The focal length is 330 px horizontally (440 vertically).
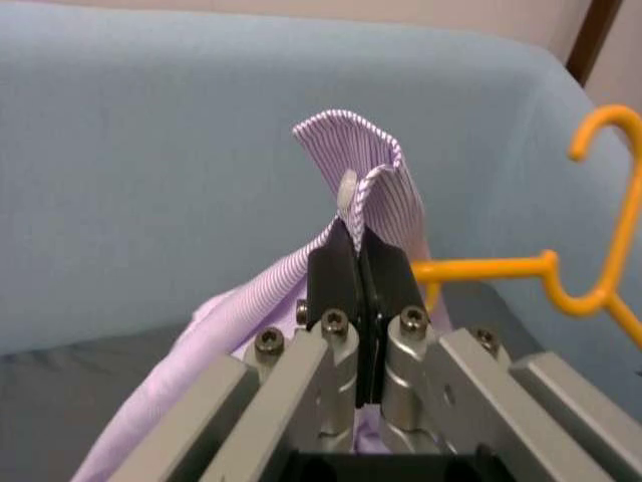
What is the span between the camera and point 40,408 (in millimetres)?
504

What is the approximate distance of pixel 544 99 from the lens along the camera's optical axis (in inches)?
23.17

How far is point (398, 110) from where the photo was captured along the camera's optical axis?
0.55m

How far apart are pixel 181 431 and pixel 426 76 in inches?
22.41

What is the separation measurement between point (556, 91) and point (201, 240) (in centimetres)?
66.1

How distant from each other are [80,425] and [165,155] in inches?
13.26

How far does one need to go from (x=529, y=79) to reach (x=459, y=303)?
345 millimetres

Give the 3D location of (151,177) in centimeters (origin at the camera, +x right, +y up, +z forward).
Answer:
(-25.0, 7.5, 48.8)

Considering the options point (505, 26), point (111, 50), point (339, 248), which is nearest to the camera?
point (339, 248)

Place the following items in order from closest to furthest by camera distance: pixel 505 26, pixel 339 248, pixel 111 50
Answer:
pixel 339 248, pixel 111 50, pixel 505 26

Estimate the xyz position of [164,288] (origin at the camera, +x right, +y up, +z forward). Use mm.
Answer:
(-279, -61, 586)

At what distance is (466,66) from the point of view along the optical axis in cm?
55.7

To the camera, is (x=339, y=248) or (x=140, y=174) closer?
(x=339, y=248)

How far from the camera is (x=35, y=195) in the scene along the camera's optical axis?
454 millimetres

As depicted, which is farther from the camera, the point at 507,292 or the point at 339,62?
the point at 507,292

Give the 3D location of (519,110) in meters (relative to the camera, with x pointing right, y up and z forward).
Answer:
(0.380, 0.188, 0.613)

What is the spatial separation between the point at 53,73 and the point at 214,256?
290 mm

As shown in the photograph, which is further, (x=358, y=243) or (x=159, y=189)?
(x=159, y=189)

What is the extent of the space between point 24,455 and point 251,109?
0.49 meters

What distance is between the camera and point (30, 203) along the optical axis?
457mm

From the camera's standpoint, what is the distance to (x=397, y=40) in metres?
0.52

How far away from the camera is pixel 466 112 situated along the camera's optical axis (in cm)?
58.9

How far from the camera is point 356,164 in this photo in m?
0.15
